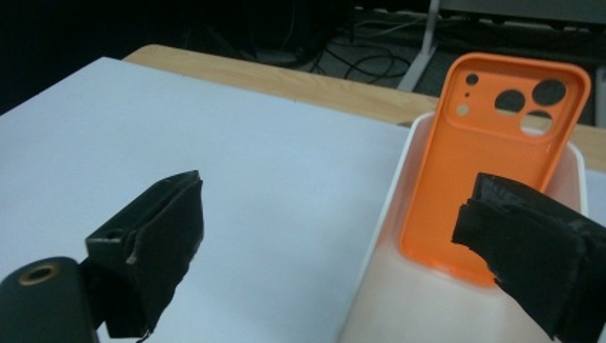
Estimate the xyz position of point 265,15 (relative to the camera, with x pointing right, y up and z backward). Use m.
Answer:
(-0.176, 0.735, -1.461)

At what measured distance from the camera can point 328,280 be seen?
24.3 centimetres

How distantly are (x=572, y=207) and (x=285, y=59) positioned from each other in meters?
1.647

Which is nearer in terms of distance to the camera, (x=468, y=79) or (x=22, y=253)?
(x=468, y=79)

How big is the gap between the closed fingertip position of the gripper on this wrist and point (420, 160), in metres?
0.137

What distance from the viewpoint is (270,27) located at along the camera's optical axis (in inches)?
59.50

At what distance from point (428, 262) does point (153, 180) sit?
282 millimetres

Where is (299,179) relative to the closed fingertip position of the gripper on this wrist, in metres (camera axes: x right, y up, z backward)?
(-0.012, -0.002, -0.204)

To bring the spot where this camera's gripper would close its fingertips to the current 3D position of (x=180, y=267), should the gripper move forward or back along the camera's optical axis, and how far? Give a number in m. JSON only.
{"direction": "back", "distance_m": 0.036}

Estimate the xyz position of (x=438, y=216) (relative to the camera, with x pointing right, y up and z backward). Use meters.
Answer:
(0.101, -0.034, -0.230)

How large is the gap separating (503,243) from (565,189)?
148mm

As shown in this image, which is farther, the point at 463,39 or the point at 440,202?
the point at 463,39

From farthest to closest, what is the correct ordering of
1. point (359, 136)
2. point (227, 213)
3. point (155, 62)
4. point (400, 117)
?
point (155, 62) > point (400, 117) > point (359, 136) > point (227, 213)

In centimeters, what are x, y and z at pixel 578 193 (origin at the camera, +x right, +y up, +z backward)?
(15.1, -1.3, -16.9)

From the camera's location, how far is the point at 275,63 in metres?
1.617

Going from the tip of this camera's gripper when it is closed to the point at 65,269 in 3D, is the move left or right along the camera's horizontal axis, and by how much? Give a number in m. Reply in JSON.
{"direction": "left", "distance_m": 0.054}

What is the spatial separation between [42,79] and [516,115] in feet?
4.121

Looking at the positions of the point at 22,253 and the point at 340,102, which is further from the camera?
the point at 340,102

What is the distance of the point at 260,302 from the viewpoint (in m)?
0.237

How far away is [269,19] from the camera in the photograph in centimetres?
147.6

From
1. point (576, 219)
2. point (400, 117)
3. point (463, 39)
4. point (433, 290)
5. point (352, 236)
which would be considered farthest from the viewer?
point (463, 39)

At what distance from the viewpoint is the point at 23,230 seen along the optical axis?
1.006ft

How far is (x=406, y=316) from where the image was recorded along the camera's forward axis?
216 mm

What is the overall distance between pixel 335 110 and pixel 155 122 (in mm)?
235

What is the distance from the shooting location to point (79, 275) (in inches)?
2.29

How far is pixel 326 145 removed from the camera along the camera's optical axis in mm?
346

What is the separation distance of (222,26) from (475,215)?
1.624 meters
